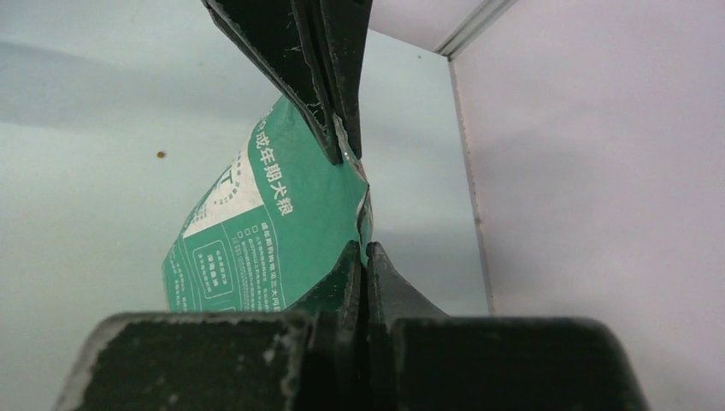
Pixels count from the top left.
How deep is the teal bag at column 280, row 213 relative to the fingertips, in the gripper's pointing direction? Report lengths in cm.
Close to 3.7 centimeters.
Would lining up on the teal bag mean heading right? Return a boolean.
False
